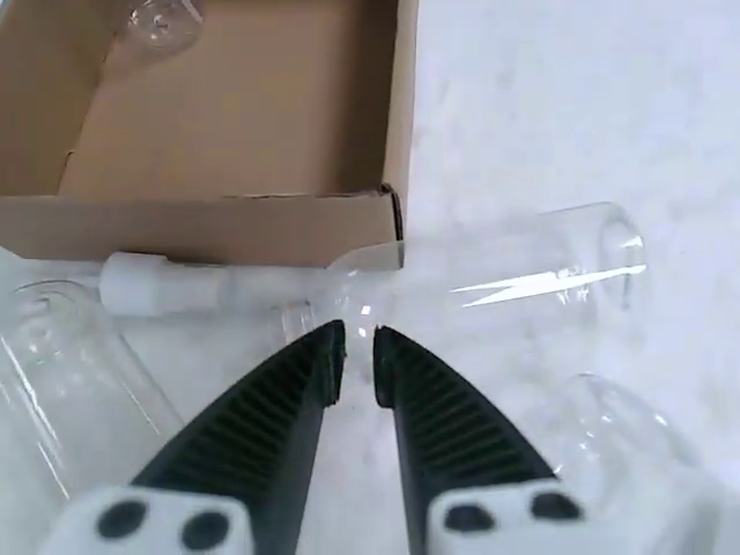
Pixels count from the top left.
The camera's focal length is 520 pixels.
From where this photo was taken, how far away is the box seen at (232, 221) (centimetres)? Approximately 17.5 cm.
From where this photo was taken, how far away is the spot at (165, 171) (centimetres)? Approximately 24.4 cm.
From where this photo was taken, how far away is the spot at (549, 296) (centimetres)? Approximately 20.4 cm.
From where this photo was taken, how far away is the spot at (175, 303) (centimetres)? Approximately 19.5 cm.
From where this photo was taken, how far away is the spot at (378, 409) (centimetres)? Approximately 18.8 cm.
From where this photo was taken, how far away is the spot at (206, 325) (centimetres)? Approximately 20.5 cm.
